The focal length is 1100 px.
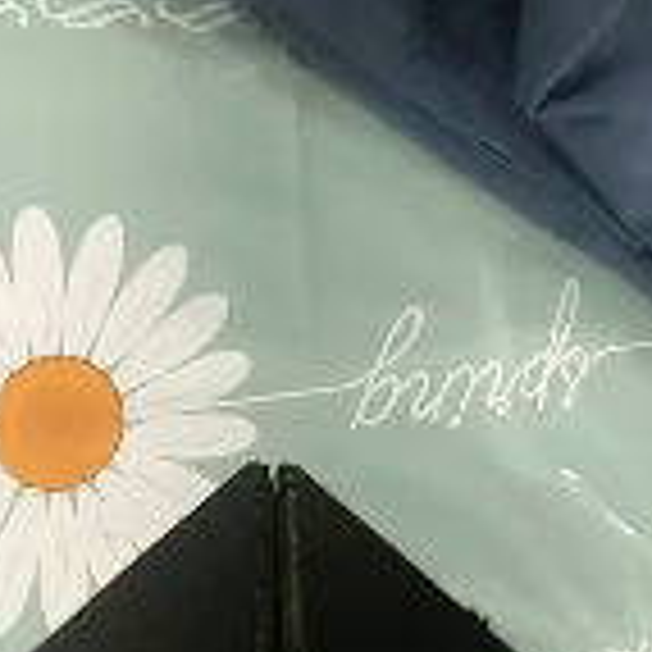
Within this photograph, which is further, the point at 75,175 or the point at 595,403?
the point at 595,403

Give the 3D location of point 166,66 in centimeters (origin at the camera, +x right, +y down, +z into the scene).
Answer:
(-4.6, -7.5, 31.5)

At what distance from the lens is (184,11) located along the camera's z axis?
31.8 centimetres

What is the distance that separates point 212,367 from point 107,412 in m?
0.03

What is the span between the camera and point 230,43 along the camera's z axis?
32.5 centimetres

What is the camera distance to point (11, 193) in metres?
0.29

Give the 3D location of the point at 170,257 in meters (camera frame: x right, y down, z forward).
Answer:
(-0.045, -0.020, 0.317)

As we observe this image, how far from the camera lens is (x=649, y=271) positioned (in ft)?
1.32

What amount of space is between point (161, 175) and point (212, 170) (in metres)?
0.02

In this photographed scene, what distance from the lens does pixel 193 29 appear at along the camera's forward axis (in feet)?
1.05

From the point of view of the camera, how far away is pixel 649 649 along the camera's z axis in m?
0.41

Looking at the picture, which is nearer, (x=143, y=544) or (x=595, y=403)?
(x=143, y=544)

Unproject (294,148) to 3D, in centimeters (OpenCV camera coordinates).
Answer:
(-1.0, -5.4, 33.5)

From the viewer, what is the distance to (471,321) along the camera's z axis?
1.206 ft

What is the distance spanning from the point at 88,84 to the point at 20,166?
0.03 meters

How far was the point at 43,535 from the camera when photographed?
30.1 centimetres

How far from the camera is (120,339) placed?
310mm

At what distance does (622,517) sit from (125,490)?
0.624ft

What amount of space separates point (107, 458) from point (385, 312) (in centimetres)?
10.1

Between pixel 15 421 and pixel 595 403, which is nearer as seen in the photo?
pixel 15 421

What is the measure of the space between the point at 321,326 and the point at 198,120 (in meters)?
0.07
